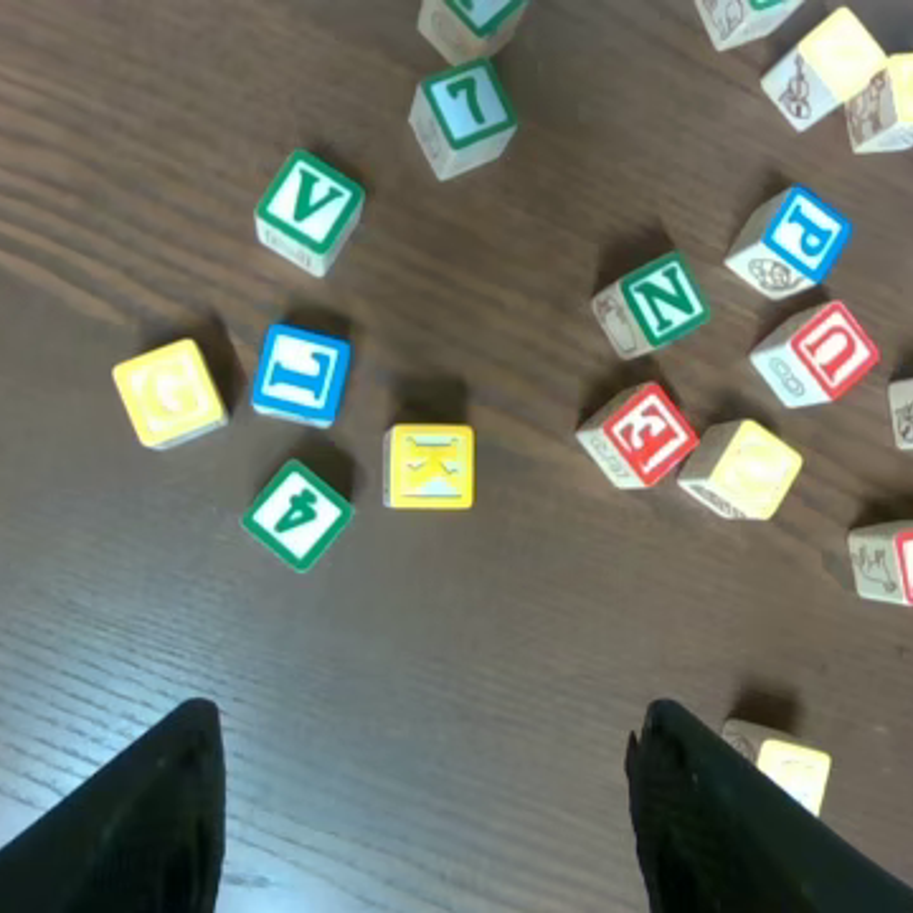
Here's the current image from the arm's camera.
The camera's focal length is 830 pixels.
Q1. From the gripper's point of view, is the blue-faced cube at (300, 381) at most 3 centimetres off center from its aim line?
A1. Nope.

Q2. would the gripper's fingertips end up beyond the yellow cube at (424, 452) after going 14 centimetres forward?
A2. Nope.

